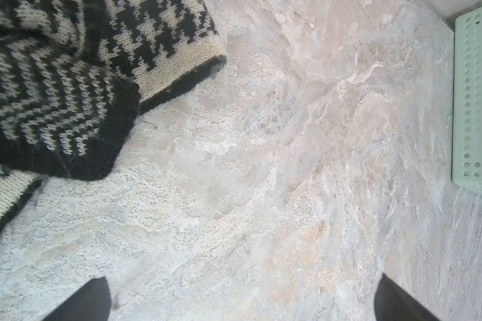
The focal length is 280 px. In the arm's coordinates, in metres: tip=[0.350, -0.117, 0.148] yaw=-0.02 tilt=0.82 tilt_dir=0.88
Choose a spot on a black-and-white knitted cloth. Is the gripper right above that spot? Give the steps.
Black-and-white knitted cloth: at (33, 23)
Spot straight below the gripper: (143, 220)
Gap right in the image: about -0.071 m
Gap up in the image: about 0.103 m
Image right, in the arm's axes = (cos(yaw), sin(yaw)) = (cos(-0.02), sin(-0.02)) = (1.000, -0.020)
Image up, in the arm's axes = (-sin(yaw), cos(yaw)) = (0.020, 1.000)
Move = gap right * image right + gap up * image up = -0.071 * (1.000, -0.020) + 0.103 * (0.020, 1.000) = (-0.069, 0.104) m
Target = tip + move = (0.350, -0.117) + (-0.069, 0.104) = (0.281, -0.013) m
Distance to move = sqrt((-0.069)^2 + 0.104^2) = 0.125 m
Lined up (within 0.02 m)? 0.125 >= 0.02, so no
